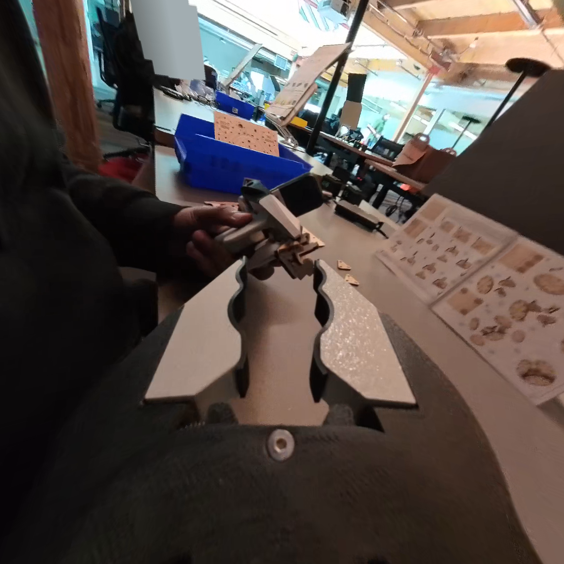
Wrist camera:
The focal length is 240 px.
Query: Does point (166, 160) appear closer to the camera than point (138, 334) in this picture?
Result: no
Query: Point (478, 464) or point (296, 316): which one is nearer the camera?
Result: point (478, 464)
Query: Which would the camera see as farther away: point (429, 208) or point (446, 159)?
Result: point (446, 159)
